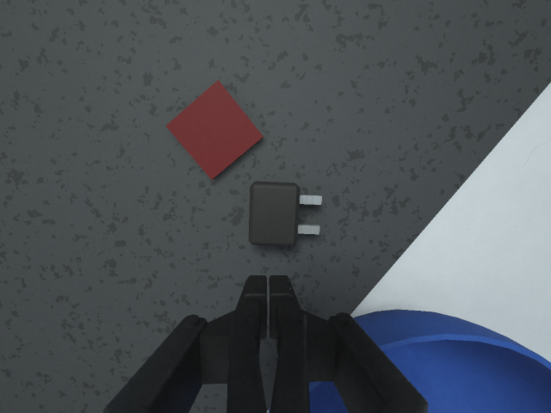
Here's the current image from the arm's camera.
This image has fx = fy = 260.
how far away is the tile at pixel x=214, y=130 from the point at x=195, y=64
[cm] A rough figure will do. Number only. 5
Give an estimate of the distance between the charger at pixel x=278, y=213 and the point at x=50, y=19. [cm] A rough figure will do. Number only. 20
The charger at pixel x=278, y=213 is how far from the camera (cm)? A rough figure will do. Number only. 18
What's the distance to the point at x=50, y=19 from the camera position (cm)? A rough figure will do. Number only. 18
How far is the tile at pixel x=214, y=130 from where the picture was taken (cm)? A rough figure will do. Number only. 19
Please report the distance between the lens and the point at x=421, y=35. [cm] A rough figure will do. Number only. 18
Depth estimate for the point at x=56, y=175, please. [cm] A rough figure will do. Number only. 19
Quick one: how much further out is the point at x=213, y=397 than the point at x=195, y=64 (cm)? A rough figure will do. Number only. 4
